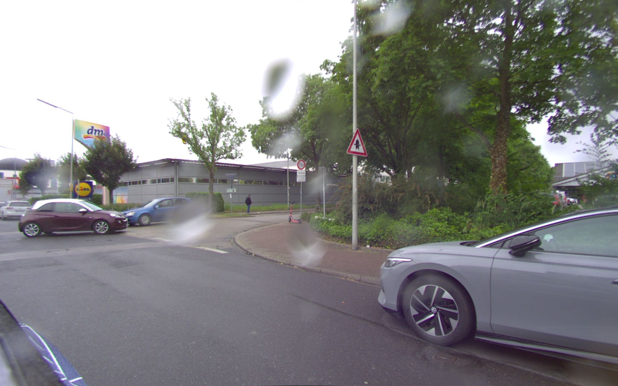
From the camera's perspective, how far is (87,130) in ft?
96.8

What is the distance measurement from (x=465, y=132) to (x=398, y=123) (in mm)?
2833

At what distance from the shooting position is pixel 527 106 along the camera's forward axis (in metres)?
9.95

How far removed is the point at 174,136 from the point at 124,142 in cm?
688

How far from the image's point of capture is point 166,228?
1586cm

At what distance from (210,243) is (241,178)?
2693cm

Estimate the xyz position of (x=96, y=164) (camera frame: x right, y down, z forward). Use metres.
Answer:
(-16.98, -2.20, 26.22)

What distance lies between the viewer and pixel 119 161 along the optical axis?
2677 centimetres

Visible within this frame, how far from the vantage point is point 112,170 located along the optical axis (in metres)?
27.0

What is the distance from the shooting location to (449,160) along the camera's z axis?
19.7 meters

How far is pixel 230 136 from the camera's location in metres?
26.9

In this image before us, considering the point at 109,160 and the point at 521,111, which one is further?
the point at 109,160

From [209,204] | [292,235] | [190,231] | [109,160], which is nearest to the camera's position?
[292,235]

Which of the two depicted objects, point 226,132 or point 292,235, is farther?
point 226,132

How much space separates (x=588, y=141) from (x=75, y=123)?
35.1m

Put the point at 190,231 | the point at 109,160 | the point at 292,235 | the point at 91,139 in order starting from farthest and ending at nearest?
the point at 91,139
the point at 109,160
the point at 190,231
the point at 292,235

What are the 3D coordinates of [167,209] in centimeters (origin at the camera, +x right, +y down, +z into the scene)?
(-756, 96, 1772)

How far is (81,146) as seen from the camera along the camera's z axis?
29602 mm

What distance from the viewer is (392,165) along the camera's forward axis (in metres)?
14.4

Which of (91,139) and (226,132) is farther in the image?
(91,139)

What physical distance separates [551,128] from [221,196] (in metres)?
24.2

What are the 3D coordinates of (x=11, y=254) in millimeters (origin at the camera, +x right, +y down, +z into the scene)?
(-8011, 1661, 8776)

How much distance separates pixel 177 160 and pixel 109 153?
213 inches
